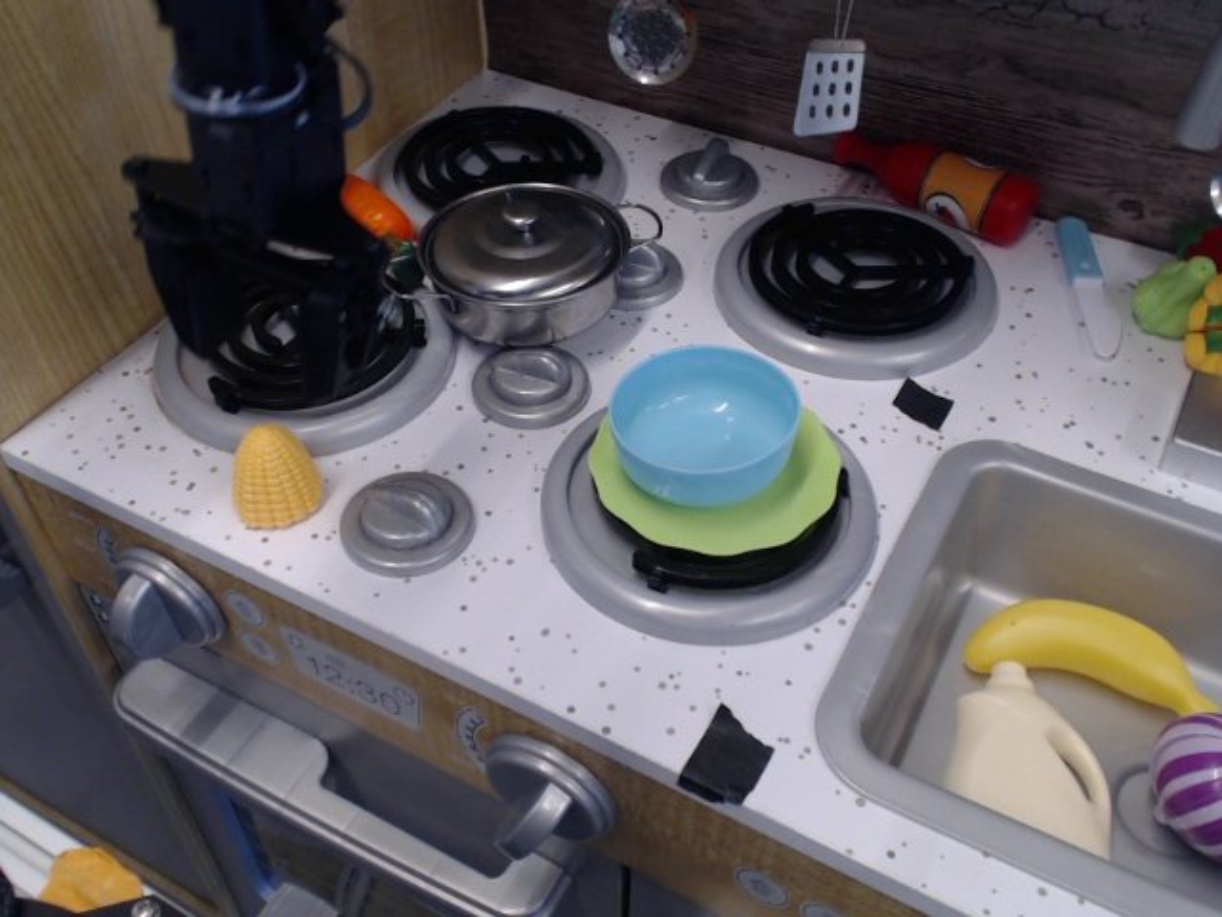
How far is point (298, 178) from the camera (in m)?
0.38
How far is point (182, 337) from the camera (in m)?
0.42
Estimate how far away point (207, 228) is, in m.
0.40
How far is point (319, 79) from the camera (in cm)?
36.8
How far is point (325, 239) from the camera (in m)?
0.37
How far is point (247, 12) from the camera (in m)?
0.33
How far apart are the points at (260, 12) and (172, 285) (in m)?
0.11
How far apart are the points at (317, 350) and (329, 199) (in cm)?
5.1
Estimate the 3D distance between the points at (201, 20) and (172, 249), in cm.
8.9
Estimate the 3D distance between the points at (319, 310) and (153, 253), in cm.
6.7
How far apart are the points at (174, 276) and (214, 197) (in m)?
0.04
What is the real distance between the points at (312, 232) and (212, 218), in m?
0.03
